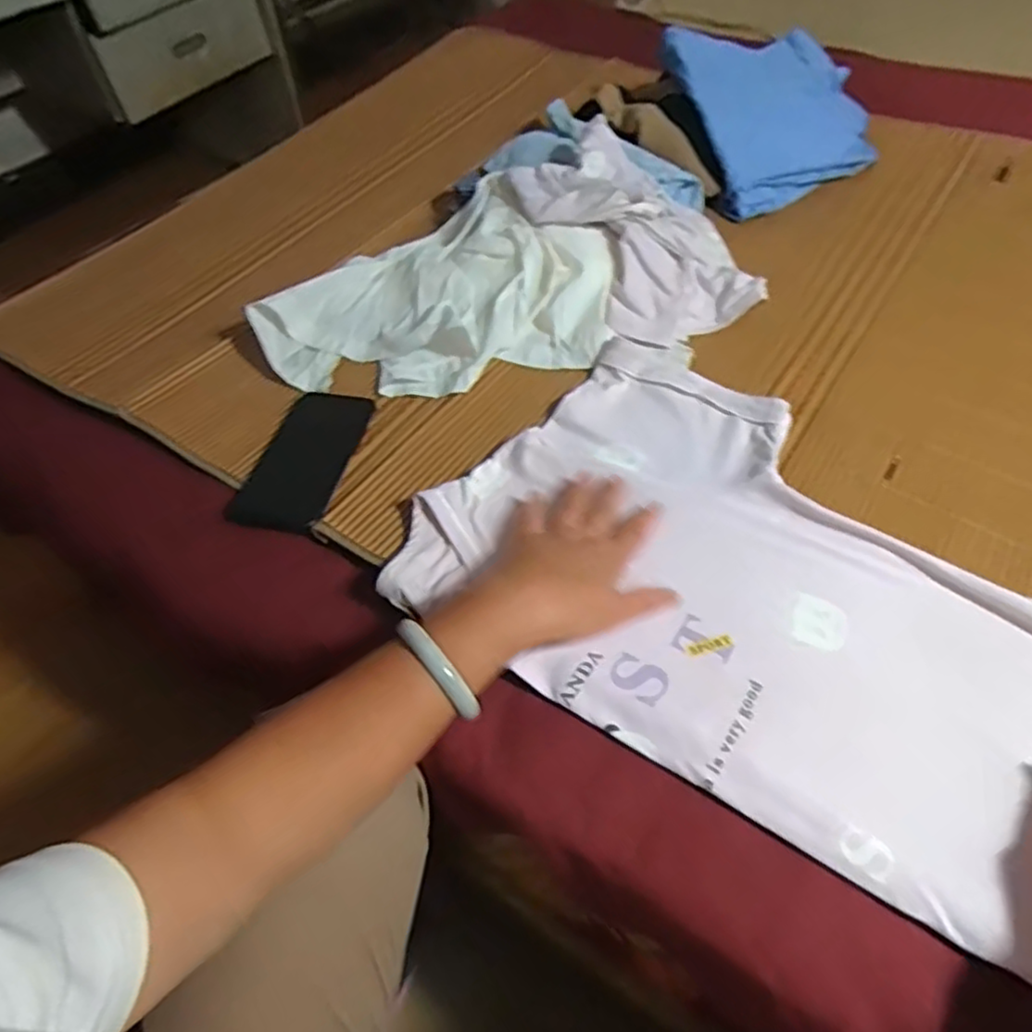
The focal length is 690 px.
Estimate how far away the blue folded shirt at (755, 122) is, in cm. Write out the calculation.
Edges: (670, 25), (747, 220)
Actual size: about 27.9 cm
Size in the image = sqrt((747 - 670)^2 + (220 - 25)^2) = 210 px
Depth = focal length * actual size / size in the image = 690 * 27.9 / 210 = 91.7 cm
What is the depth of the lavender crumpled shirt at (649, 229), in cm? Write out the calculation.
Edges: (581, 125), (731, 323)
Actual size: about 27.7 cm
Size in the image = sqrt((731 - 581)^2 + (323 - 125)^2) = 248 px
Depth = focal length * actual size / size in the image = 690 * 27.7 / 248 = 77.1 cm
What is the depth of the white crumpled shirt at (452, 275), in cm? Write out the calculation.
Edges: (247, 322), (612, 247)
Actual size: about 39.9 cm
Size in the image = sqrt((612 - 247)^2 + (322 - 247)^2) = 373 px
Depth = focal length * actual size / size in the image = 690 * 39.9 / 373 = 73.8 cm
